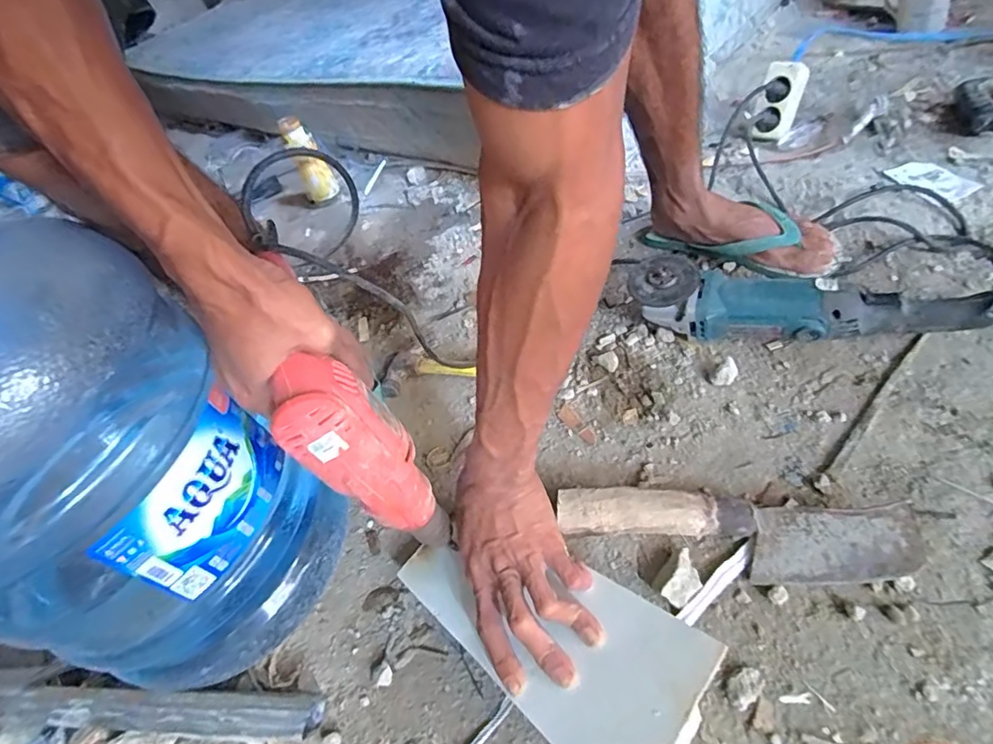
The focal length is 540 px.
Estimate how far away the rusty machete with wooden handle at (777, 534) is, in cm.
45.8
